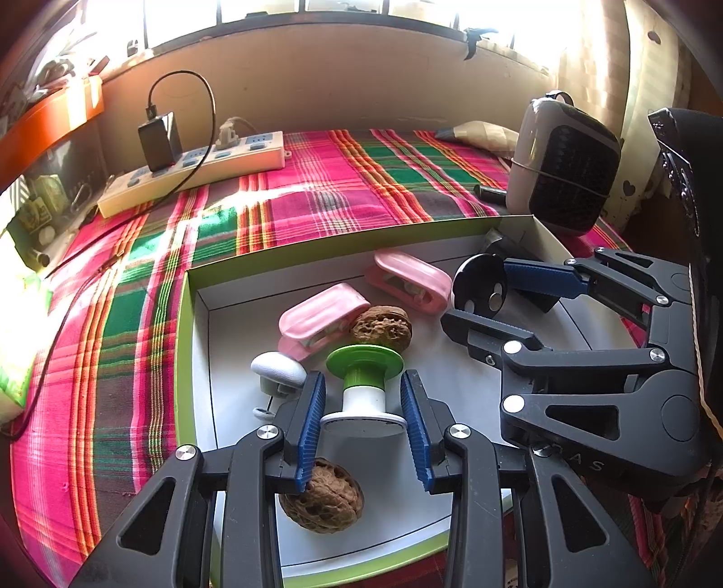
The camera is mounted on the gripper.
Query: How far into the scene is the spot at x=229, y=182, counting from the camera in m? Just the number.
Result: 0.254
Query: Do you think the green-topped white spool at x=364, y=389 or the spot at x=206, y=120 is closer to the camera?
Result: green-topped white spool at x=364, y=389
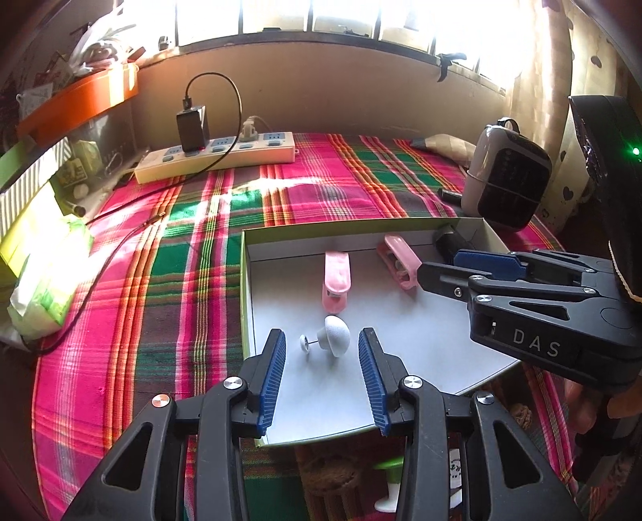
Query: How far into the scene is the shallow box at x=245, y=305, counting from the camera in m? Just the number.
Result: 0.146
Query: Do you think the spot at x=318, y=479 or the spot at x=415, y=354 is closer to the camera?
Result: spot at x=318, y=479
